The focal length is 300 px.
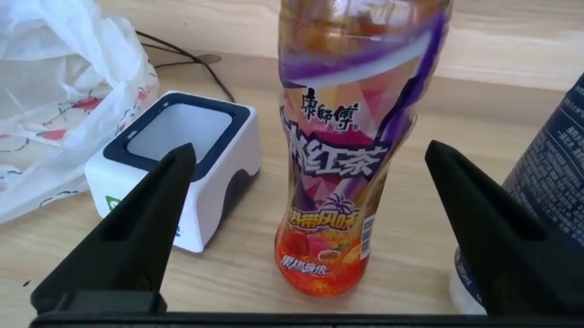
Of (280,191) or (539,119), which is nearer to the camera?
(280,191)

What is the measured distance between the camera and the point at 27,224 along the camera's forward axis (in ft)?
0.78

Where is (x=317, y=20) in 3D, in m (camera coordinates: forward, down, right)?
(0.095, -0.046, 0.009)

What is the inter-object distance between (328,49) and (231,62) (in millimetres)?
464

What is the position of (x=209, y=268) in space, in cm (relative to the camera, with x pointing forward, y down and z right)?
(21.9, 7.6, -5.9)

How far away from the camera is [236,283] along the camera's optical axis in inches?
8.34

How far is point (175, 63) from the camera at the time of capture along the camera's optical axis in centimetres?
52.1

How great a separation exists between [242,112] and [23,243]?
193 mm

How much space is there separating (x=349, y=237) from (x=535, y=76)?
0.45 metres

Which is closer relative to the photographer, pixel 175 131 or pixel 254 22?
pixel 175 131

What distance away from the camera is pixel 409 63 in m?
0.10

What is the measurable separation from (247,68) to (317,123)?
42.9cm

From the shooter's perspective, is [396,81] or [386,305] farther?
[386,305]

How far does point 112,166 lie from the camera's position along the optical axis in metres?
0.21

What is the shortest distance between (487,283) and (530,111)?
0.46 m

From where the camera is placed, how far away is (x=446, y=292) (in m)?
0.22

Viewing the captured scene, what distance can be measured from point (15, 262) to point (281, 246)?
191mm

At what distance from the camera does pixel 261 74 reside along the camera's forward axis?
49.9cm

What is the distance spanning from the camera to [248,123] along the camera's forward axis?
25.0 cm

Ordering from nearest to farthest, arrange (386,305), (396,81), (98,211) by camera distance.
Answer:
(396,81)
(386,305)
(98,211)

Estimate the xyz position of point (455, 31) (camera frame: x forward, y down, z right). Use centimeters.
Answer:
(41.1, -18.3, 22.8)

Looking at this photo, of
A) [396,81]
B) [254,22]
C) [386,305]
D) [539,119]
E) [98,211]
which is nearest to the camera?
[396,81]

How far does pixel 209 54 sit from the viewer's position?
546 millimetres
